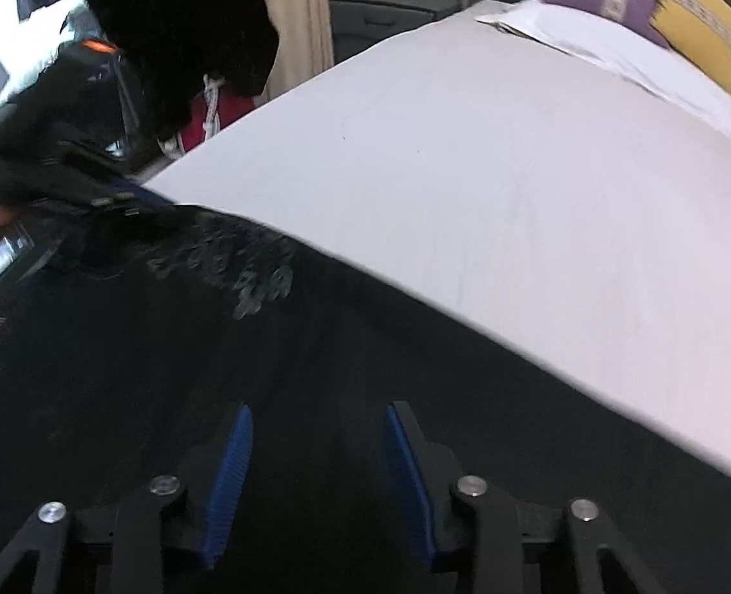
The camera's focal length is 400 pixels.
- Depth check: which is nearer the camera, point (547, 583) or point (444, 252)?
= point (547, 583)
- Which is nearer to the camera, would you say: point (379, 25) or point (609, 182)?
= point (609, 182)
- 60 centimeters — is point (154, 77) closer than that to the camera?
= No
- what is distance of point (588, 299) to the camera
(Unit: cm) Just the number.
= 28
